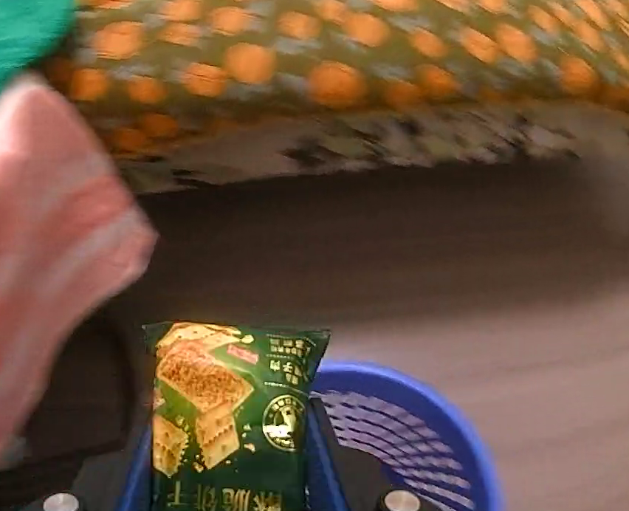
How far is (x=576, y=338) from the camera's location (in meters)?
0.638

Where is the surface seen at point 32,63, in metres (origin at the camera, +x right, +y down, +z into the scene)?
(-0.228, -0.173, 0.308)

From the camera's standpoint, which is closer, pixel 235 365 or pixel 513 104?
pixel 235 365

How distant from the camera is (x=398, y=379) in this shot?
34.2cm

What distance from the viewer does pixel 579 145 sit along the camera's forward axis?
0.632 metres

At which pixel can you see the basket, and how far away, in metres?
(419,451), 0.381 metres

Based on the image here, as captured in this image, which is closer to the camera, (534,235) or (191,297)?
(191,297)

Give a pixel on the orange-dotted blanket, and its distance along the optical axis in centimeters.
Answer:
(375,30), 43.0 centimeters

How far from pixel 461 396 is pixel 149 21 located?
605 millimetres

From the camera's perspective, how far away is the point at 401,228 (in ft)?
2.555

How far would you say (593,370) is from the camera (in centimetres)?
60.3

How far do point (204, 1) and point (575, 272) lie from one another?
2.317 feet

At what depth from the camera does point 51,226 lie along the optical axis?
33.1cm

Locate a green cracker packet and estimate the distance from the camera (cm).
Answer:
[235, 414], 10.0 cm

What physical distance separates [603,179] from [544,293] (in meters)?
0.411

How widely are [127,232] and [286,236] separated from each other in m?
0.330

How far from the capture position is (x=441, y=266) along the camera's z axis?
727 millimetres

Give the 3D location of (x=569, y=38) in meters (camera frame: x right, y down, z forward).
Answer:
(0.317, -0.264, 0.438)

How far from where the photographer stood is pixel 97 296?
44.2 cm

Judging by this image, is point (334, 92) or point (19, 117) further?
point (334, 92)
